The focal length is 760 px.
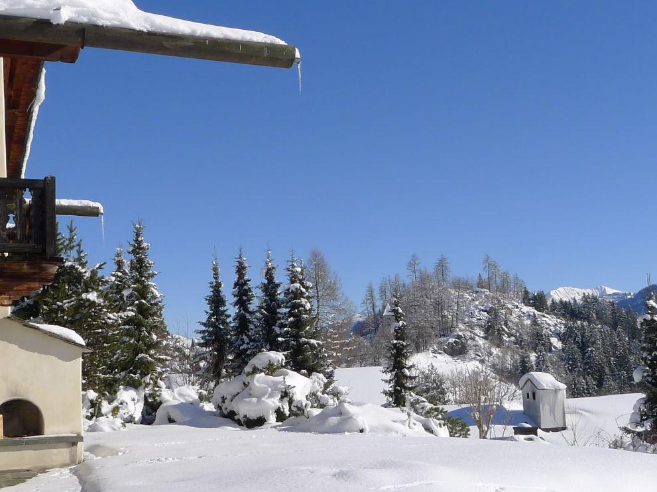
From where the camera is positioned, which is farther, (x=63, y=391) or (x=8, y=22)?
(x=63, y=391)

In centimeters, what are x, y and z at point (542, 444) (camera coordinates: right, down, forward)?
(356, 332, 1282)

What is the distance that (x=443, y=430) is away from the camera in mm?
20446

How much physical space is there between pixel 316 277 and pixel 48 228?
5983cm

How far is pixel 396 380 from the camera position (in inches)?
1230

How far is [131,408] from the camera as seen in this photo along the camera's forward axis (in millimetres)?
23991

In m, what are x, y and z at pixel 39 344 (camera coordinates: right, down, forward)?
(-4.57, 1.55, 11.87)

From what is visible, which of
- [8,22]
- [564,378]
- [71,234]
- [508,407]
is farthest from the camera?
[564,378]

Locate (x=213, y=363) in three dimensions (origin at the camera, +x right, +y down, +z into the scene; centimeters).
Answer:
(-555, 568, 3648)

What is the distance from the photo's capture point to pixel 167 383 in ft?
109

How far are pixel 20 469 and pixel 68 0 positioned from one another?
7290 millimetres

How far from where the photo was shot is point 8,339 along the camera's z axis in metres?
11.7

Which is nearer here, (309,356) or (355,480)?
(355,480)

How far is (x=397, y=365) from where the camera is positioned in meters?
31.5

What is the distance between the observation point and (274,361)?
848 inches

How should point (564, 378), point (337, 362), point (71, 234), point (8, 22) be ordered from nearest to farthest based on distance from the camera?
1. point (8, 22)
2. point (71, 234)
3. point (337, 362)
4. point (564, 378)

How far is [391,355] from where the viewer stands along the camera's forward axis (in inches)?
1251

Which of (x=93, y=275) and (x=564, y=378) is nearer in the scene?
(x=93, y=275)

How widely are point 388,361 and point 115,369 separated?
40.9ft

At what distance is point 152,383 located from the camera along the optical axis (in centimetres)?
2764

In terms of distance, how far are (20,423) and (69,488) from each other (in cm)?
424

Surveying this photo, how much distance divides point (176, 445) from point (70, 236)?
7839 millimetres

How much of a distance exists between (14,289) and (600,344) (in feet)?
250
